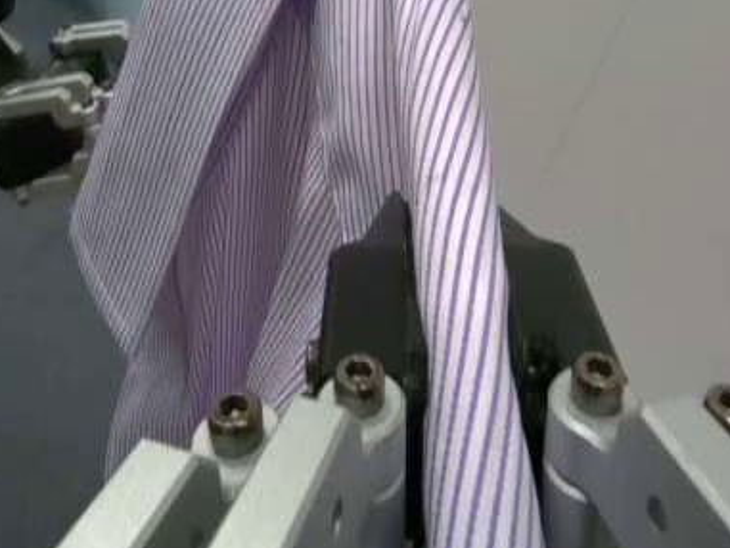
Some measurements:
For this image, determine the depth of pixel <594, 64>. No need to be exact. 74 cm.
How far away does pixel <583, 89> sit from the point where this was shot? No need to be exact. 75 cm.
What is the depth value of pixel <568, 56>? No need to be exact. 76 cm.
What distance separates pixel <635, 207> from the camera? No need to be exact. 72 cm.
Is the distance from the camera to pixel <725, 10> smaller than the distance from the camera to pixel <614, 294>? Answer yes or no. Yes.
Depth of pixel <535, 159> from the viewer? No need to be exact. 80 cm.
